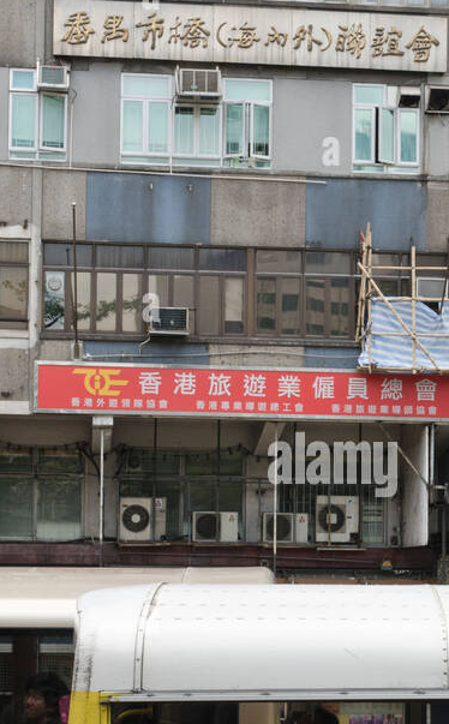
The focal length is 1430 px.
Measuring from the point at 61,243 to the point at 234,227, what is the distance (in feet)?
9.18

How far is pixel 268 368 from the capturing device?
76.1 ft

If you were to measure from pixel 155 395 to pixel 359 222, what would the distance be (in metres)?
4.44

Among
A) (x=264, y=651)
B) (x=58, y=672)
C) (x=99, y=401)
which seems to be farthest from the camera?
(x=99, y=401)

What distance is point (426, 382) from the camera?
23.1 m

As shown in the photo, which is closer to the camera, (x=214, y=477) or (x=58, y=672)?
(x=58, y=672)

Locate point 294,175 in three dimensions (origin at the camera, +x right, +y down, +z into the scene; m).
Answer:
(1.17, -3.03, 23.92)

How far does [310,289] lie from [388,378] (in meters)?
1.96

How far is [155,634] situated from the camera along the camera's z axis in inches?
203

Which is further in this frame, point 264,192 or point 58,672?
point 264,192

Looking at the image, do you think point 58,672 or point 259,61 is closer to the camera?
point 58,672

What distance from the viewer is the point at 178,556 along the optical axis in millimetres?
23494

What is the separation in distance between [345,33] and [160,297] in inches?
210

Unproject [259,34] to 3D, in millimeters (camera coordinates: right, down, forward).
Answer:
(604, -5316, 24089)

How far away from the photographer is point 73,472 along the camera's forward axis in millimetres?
23904

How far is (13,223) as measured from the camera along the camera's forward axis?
23.6 metres

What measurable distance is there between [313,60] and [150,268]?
172 inches

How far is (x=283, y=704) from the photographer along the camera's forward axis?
507 centimetres

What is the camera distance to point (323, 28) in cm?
2413

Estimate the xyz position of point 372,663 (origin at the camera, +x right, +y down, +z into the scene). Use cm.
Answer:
(53, 109, 508)

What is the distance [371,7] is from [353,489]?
7929 mm

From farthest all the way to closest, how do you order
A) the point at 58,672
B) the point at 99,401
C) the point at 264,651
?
the point at 99,401 > the point at 58,672 > the point at 264,651

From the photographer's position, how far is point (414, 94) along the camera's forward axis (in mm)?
24187
